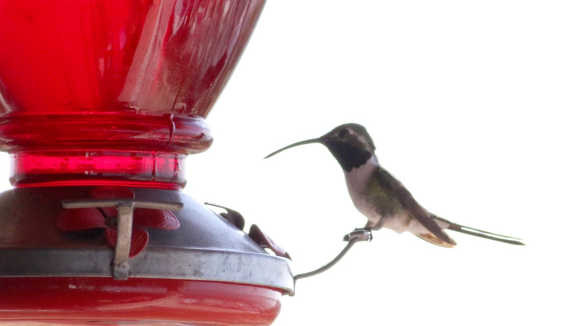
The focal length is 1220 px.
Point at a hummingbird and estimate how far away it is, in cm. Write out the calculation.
Pixel: (385, 190)
Opposite edges: (311, 138), (523, 244)
Apparent size = sqrt((523 - 311)^2 + (244 - 138)^2) = 237 px
True size: about 9.0 cm
Distance = focal length * true size / apparent size = 1220 * 9.0 / 237 = 46.3 cm
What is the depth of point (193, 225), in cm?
28.2
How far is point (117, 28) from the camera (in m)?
0.285
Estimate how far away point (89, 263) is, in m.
0.266
